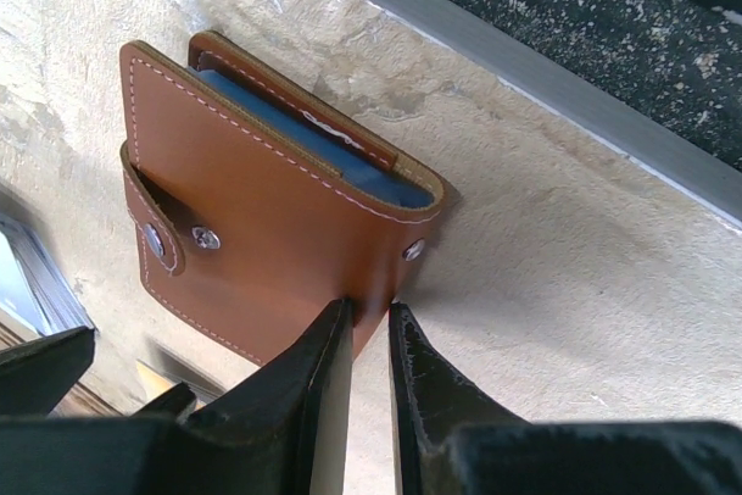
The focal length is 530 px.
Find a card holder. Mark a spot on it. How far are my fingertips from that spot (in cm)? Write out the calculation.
Where the fingertips would meet: at (371, 310), depth: about 14.8 cm
Card holder: at (271, 234), depth: about 13.4 cm
Ahead = object depth - fingertip depth = 13.4 - 14.8 = -1.4 cm
Right of the fingertips: about -2.5 cm
Down from the fingertips: about -2.2 cm
Straight-line distance = sqrt(ahead^2 + right^2 + down^2) = sqrt((-1.4)^2 + (-2.5)^2 + (-2.2)^2) = 3.6 cm
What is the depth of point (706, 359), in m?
0.113
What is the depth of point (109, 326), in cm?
29.6
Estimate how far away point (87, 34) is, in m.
0.148
